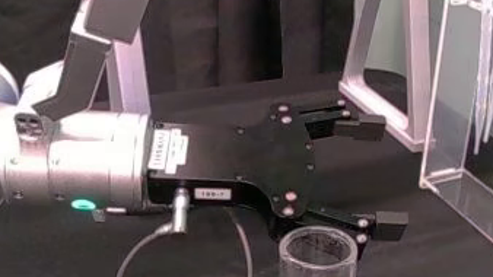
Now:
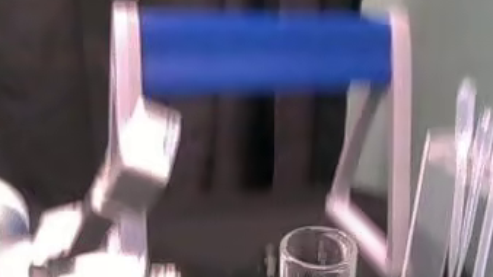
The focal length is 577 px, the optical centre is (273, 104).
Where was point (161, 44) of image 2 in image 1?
out of view
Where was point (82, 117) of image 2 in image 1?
hidden
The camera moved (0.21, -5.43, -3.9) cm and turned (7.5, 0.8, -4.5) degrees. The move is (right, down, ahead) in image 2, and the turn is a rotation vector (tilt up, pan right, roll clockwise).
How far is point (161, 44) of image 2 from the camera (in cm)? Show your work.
In image 1: out of view, so can't triangulate
Estimated depth ≈ 51.2 cm
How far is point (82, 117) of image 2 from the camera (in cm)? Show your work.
In image 1: hidden, so can't triangulate
Estimated depth ≈ 118.8 cm
